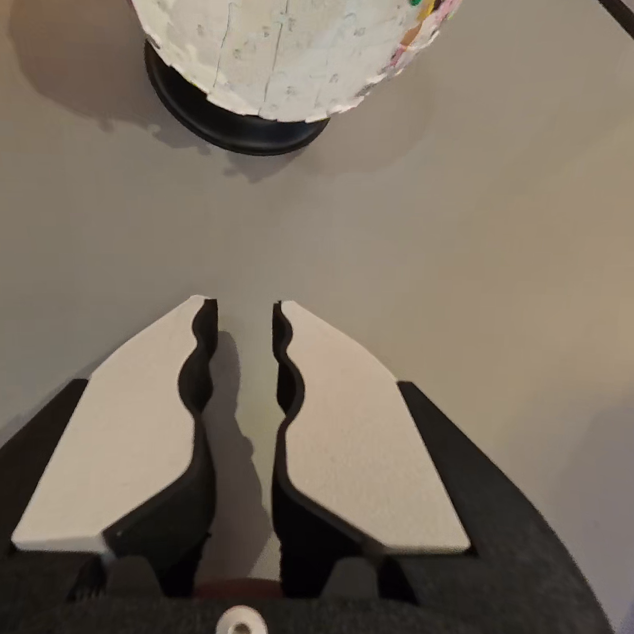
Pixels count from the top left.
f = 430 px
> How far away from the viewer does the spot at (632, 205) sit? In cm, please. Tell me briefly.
28.8 cm or so.
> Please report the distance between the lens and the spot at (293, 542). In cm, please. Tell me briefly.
About 7.2 cm.
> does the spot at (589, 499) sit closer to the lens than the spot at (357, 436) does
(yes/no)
no
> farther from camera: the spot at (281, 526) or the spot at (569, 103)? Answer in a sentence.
I think the spot at (569, 103).
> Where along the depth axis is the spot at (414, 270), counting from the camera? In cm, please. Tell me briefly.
About 21.1 cm.
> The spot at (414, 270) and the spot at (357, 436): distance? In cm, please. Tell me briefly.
Estimated: 14.1 cm.
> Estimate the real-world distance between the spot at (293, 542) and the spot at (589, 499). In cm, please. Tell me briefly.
19.2 cm or so.
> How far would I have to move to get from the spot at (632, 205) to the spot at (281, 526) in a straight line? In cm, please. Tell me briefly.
Looks like 30.0 cm.
